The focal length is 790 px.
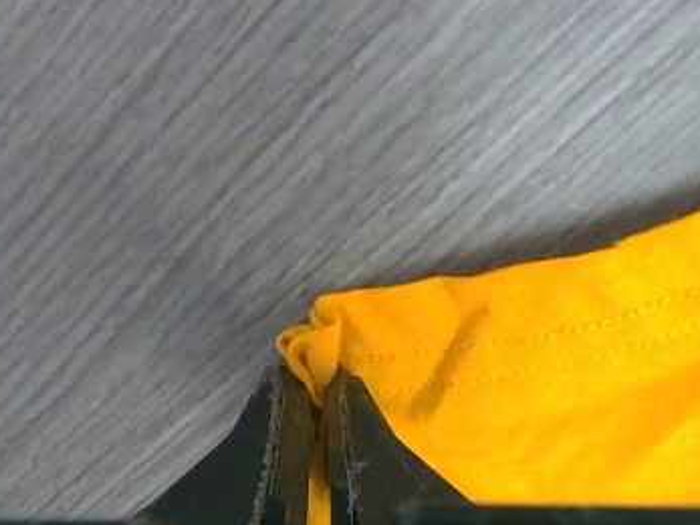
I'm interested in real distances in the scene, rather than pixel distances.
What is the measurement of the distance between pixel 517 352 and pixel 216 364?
0.189ft

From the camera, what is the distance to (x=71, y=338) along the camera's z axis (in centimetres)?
15.5

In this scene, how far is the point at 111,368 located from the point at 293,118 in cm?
6.2

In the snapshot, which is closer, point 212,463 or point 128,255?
point 212,463

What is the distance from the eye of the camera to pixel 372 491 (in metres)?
0.086

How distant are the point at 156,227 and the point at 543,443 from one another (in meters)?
0.084

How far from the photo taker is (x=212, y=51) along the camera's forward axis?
5.46 inches

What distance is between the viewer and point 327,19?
13.6 cm

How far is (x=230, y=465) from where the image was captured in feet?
0.310

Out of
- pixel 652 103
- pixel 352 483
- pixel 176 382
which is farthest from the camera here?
pixel 176 382

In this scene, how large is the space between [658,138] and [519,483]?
7.0 centimetres

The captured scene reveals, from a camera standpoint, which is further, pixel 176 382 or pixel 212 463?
pixel 176 382

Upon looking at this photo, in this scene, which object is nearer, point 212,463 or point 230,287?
point 212,463

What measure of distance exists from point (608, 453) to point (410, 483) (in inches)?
3.01

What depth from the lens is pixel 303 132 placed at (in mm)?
141

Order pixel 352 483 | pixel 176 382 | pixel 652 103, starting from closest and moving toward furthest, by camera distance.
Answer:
pixel 352 483 < pixel 652 103 < pixel 176 382

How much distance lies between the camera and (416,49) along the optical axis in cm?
13.6

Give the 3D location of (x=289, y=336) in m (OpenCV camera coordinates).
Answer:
(-0.011, 0.014, 0.146)

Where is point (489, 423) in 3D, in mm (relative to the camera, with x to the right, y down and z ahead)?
(27, 31, 152)

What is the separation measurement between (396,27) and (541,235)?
45 millimetres

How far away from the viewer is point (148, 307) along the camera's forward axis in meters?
0.152

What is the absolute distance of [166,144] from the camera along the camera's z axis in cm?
14.4

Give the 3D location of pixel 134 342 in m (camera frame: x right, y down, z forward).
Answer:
(-0.043, 0.016, 0.155)
